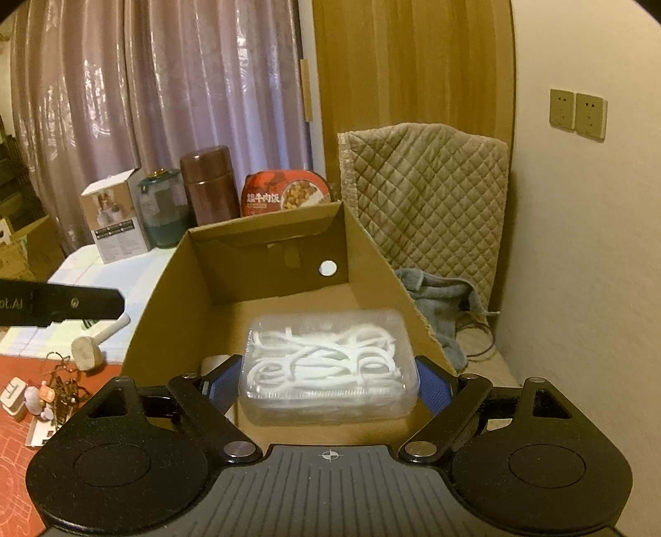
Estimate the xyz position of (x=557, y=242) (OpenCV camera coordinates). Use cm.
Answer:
(52.7, -10.3, 56.8)

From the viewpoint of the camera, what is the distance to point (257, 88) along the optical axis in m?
1.188

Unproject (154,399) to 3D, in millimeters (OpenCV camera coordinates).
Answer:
(-53, 34, 79)

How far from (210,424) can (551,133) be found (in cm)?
78.6

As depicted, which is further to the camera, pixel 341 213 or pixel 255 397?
pixel 341 213

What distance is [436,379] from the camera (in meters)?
0.104

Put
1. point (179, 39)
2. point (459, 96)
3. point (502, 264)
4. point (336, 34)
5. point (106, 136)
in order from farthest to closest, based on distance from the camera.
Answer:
point (106, 136)
point (179, 39)
point (502, 264)
point (459, 96)
point (336, 34)

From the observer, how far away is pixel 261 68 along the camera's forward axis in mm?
1154

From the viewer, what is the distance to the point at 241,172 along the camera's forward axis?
1.414 meters

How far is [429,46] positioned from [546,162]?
0.380m

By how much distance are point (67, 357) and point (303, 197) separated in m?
0.521

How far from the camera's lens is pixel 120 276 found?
0.556m

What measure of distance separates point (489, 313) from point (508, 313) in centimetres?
10.0

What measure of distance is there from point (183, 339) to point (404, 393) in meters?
0.269

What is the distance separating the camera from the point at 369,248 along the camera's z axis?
0.311 metres

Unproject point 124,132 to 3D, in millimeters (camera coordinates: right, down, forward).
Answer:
(-1067, -807, 1209)

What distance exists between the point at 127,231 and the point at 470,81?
87.4 cm

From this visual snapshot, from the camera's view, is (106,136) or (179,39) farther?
(106,136)

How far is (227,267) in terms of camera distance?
41.3 centimetres

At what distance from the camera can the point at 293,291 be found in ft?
1.482

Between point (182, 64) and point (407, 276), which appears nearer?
point (407, 276)

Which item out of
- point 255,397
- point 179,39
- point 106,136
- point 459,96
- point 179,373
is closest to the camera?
point 255,397

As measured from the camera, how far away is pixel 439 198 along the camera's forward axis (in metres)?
0.662
